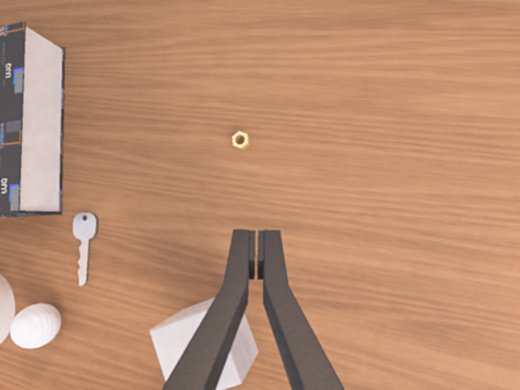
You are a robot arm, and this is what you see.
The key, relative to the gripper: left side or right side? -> left
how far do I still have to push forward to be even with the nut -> about 0.09 m
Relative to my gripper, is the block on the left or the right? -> left
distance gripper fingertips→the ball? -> about 0.17 m
